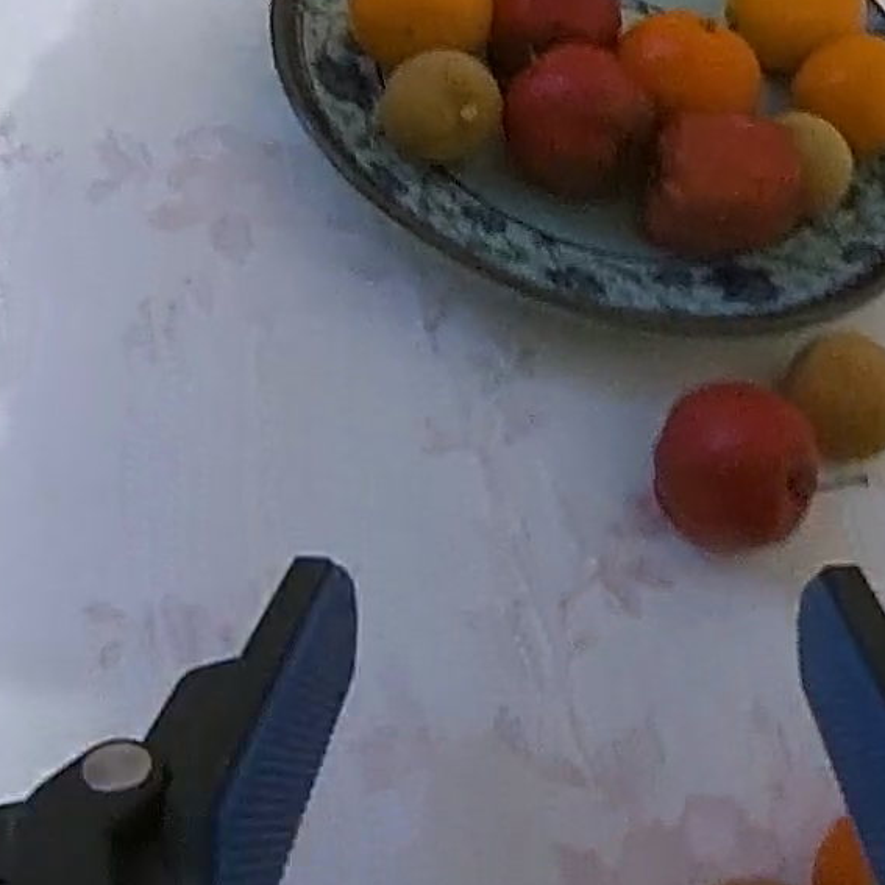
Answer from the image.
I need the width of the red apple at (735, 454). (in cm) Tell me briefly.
Probably around 3.0cm.
